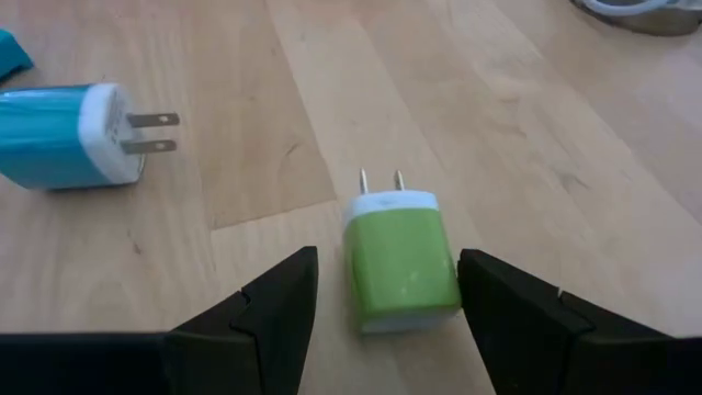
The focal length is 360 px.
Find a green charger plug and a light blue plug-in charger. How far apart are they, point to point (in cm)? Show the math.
Green charger plug: at (398, 258), depth ≈ 9.7 cm
Light blue plug-in charger: at (74, 146), depth ≈ 11.1 cm
Offset in the image plane ≈ 10.5 cm
Depth offset = 11.1 - 9.7 = 1.4 cm
Total distance = sqrt(offset in the image plane^2 + depth offset^2) = sqrt(10.5^2 + 1.4^2) = 10.6 cm
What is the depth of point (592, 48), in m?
0.218
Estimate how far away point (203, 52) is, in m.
0.184
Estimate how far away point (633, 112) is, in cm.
18.7
